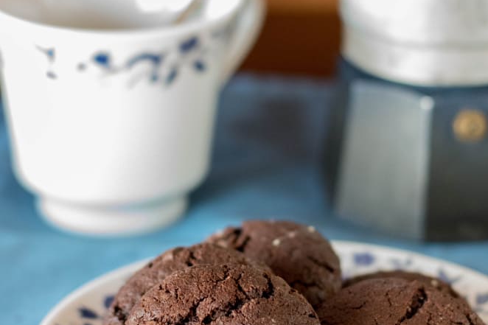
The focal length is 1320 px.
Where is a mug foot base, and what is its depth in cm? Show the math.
Position in the image: (112, 217)
Edge pixels: (43, 217), (183, 214)
Apparent size = sqrt((183 - 43)^2 + (217 - 214)^2) = 140 px
Physical size ≈ 5.7 cm
Depth = focal length * physical size / apparent size = 1320 * 5.7 / 140 = 53.7 cm
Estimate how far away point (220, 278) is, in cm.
38.5
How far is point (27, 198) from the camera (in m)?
0.563
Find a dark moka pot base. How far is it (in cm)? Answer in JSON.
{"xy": [444, 155], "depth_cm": 51.9}
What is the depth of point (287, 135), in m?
0.633
